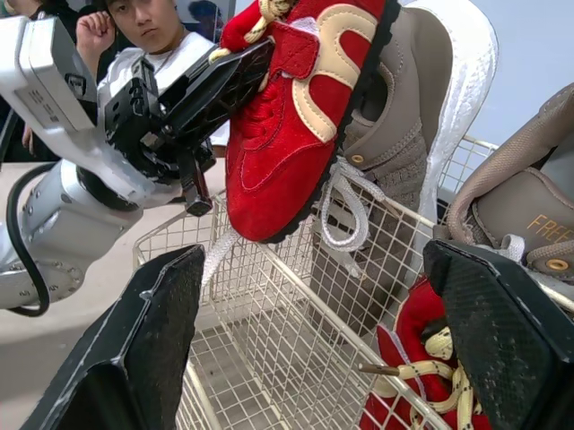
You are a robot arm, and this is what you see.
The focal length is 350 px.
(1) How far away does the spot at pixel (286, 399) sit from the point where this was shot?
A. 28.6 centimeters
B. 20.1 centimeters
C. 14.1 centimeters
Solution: A
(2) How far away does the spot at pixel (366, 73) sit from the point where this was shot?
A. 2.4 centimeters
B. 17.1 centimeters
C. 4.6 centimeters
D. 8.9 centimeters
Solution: B
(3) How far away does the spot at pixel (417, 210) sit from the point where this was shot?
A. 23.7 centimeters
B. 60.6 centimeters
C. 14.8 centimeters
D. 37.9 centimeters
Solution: A
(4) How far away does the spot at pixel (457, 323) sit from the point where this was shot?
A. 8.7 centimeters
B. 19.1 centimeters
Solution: A
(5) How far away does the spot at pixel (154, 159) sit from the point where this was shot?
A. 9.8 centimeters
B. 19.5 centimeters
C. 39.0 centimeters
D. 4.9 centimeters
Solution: B
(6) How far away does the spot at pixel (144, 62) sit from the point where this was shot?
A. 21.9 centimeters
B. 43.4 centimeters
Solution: A
